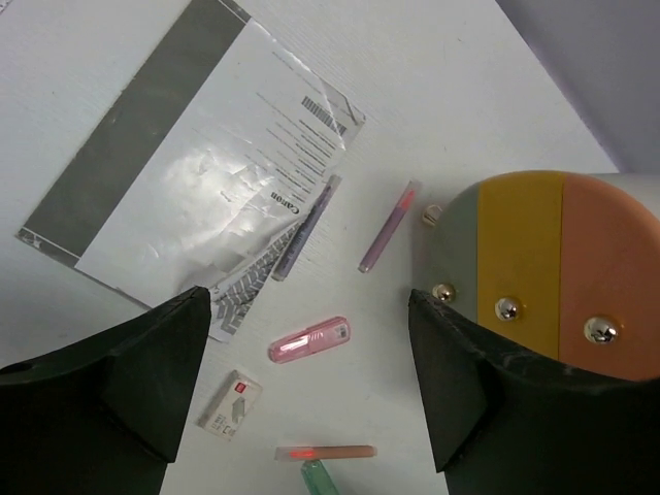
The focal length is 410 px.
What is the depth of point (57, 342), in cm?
31.4
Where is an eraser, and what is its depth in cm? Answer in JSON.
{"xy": [229, 402], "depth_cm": 37.0}
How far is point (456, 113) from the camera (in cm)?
48.3
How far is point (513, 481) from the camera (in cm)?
7.4
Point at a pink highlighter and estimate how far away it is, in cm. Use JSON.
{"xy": [307, 340], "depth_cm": 41.1}
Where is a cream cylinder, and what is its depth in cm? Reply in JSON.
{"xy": [558, 258], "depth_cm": 31.6}
